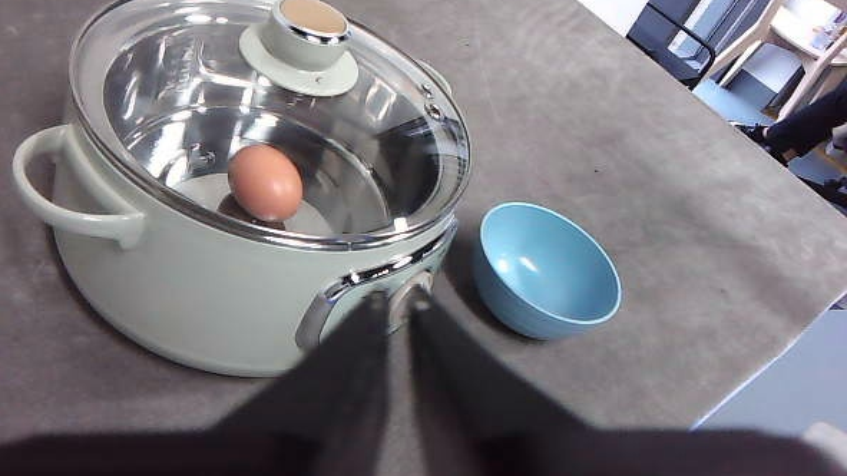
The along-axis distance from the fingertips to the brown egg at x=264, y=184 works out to twenty-six centimetres.
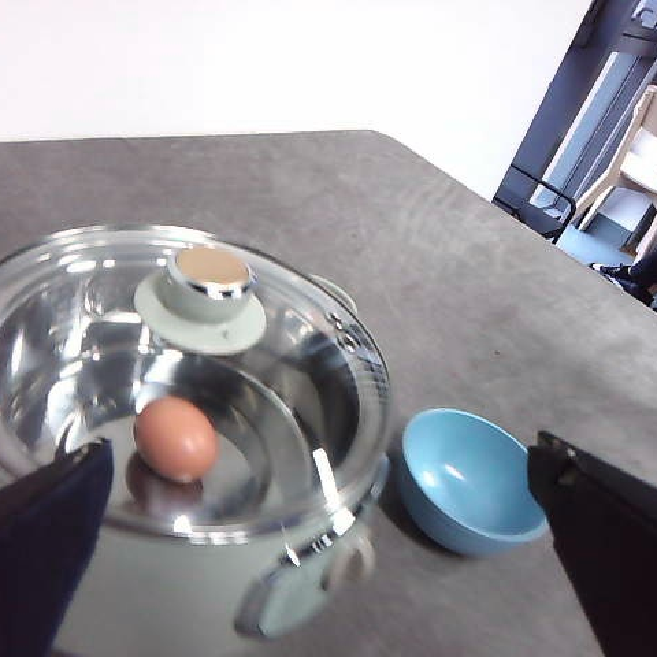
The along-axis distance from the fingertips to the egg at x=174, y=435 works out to twenty centimetres.
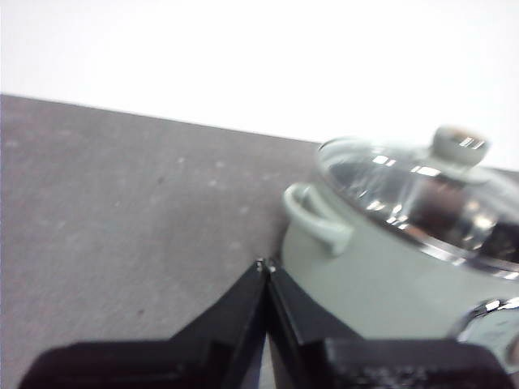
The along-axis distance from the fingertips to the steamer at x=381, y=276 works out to twelve centimetres.
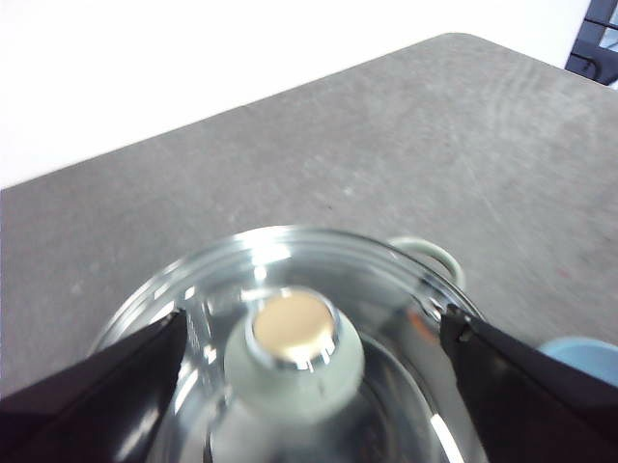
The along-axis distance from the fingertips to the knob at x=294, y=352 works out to five centimetres.
